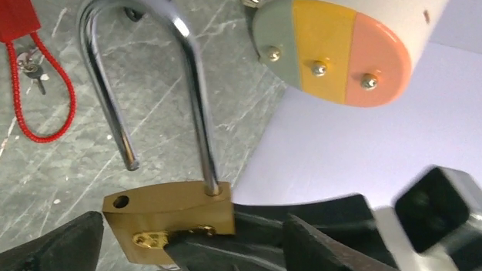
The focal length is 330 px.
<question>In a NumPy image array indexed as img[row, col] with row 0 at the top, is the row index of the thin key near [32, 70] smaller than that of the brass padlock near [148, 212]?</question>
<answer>yes</answer>
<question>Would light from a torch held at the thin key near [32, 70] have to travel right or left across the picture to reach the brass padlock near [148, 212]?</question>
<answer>right</answer>
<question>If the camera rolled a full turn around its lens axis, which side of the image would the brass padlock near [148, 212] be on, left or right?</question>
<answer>left</answer>
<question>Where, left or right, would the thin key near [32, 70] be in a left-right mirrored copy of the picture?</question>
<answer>right</answer>
